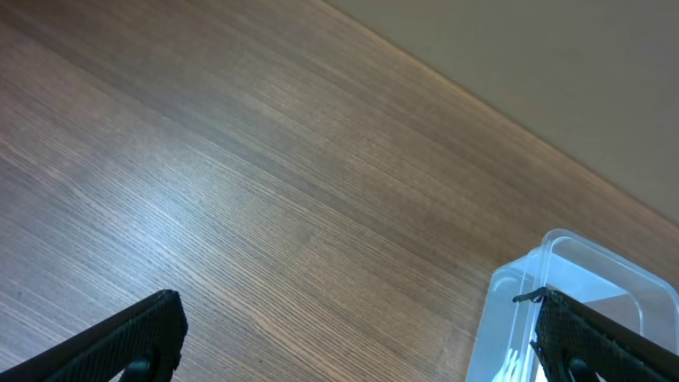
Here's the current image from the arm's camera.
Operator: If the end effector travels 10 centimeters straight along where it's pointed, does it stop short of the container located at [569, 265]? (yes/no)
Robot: Yes.
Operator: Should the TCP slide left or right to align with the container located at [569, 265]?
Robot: Right!
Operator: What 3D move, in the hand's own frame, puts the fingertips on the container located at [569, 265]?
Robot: 19.4 centimeters right, 15.4 centimeters down, 20.3 centimeters forward.
